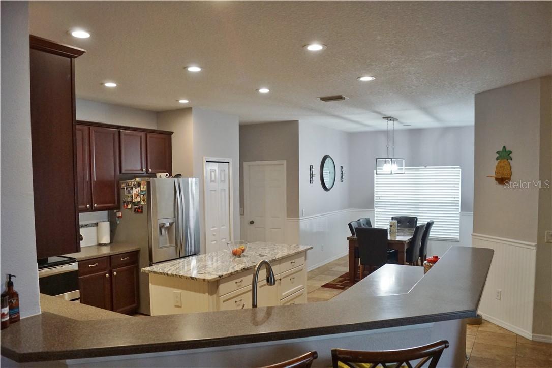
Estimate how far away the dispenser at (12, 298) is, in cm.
203.3
